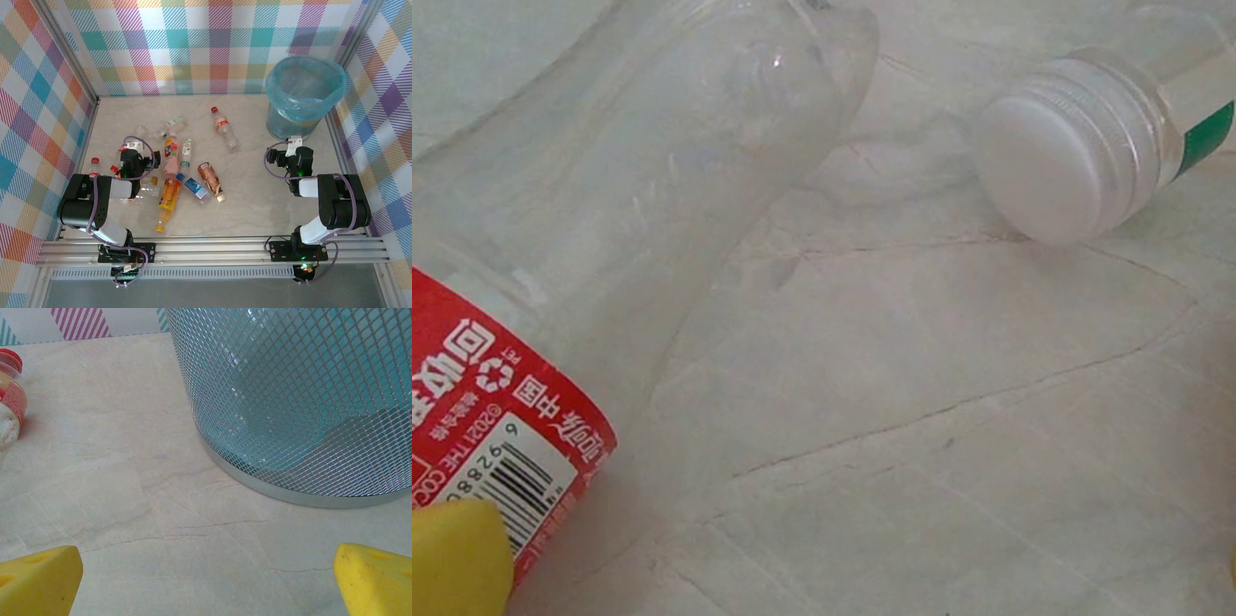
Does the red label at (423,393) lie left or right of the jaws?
For the red label at (423,393), it's left.
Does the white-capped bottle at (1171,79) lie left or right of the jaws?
For the white-capped bottle at (1171,79), it's right.
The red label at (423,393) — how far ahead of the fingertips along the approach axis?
Approximately 11mm.
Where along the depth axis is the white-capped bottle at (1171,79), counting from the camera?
165mm from the camera.
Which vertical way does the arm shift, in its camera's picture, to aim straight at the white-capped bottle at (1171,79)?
Up, in the image.
